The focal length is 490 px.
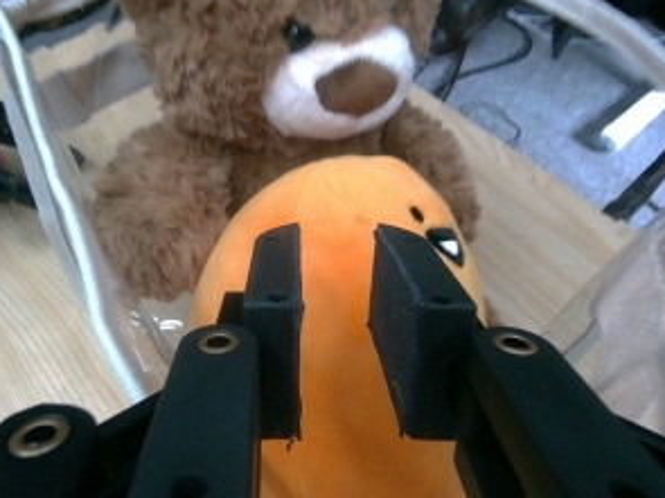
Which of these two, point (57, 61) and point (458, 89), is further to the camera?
point (458, 89)

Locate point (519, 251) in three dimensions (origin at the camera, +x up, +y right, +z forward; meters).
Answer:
(-0.002, 0.145, 0.399)

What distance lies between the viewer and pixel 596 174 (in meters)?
1.359

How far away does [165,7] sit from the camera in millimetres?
168

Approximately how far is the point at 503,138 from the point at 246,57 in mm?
1352

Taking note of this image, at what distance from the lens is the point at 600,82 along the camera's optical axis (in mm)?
1613

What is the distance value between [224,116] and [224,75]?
0.055ft

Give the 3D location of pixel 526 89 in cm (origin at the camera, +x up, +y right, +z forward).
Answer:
(49.1, 58.9, 155.3)

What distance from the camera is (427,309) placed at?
0.078m

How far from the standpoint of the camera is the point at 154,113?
44.2 centimetres

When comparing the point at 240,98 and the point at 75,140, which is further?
the point at 75,140

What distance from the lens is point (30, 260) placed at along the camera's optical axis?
1.110 feet

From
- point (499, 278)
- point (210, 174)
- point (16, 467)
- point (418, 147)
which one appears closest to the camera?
point (16, 467)

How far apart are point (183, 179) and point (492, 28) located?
5.916ft

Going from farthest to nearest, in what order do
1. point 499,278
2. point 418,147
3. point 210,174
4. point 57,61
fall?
point 57,61 > point 499,278 > point 418,147 > point 210,174

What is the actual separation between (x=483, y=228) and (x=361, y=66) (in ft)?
0.850

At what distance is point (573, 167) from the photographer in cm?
136.5

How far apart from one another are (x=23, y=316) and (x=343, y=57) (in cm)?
27.8

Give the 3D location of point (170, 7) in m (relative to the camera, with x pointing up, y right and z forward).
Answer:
(0.086, -0.058, 0.168)

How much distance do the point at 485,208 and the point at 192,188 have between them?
28.9 cm

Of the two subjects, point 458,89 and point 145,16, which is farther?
point 458,89

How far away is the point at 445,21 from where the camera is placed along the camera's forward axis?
1.495m

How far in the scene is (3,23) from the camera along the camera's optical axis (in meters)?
0.158
